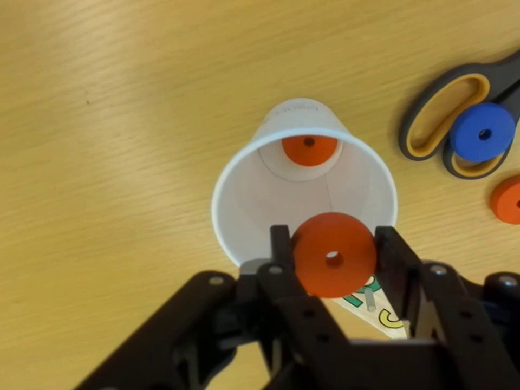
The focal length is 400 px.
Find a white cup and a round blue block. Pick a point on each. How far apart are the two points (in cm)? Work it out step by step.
White cup: at (273, 191), depth: about 26.5 cm
Round blue block: at (482, 130), depth: about 25.5 cm
Offset across the image: about 14.0 cm
Depth offset = 26.5 - 25.5 = 1.0 cm
Straight-line distance = sqrt(offset across the image^2 + depth offset^2) = sqrt(14.0^2 + 1.0^2) = 14.0 cm
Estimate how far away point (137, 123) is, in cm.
28.8
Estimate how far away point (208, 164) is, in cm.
30.0
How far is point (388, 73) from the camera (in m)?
0.257
